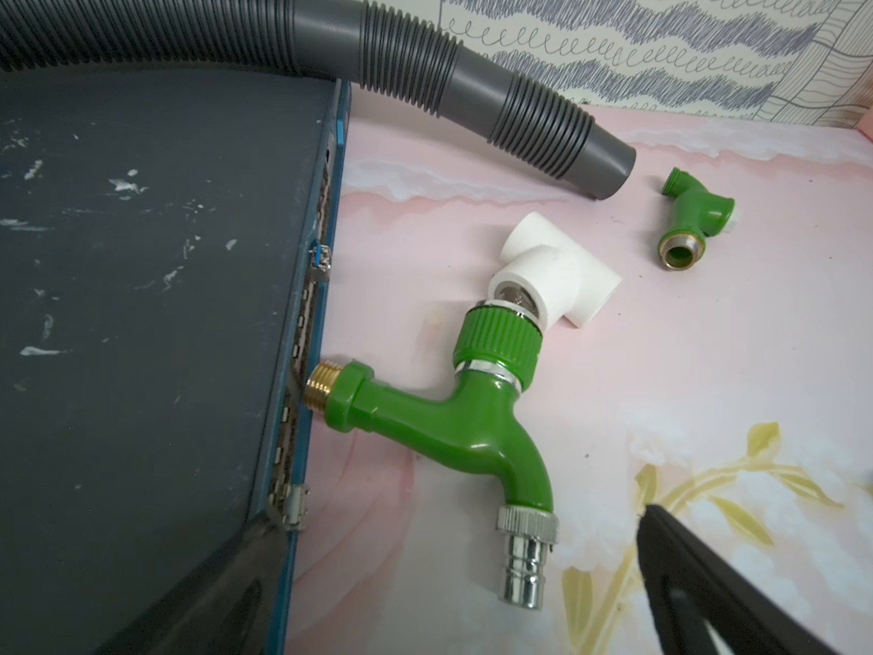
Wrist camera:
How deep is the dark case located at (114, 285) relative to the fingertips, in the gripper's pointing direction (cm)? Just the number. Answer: 6.9
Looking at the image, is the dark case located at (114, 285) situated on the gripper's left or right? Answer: left
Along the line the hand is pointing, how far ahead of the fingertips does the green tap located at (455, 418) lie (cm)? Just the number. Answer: 5.3
